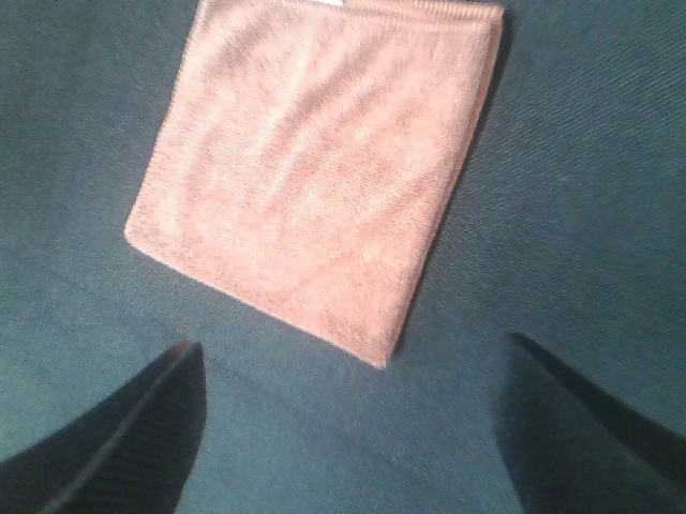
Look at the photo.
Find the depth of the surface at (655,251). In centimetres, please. 21.8 centimetres
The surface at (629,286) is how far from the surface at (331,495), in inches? 6.8 inches
